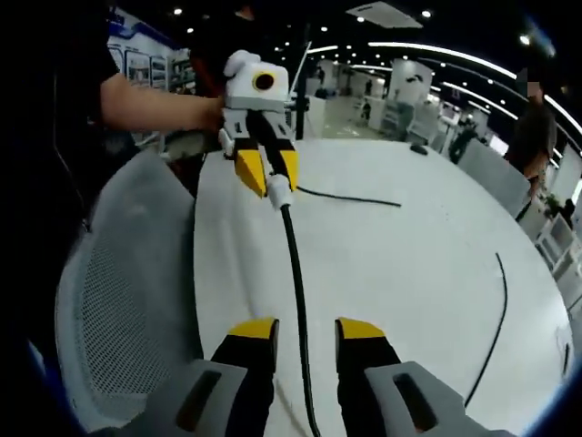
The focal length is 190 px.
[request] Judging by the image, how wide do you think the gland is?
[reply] approximately 1.9 cm
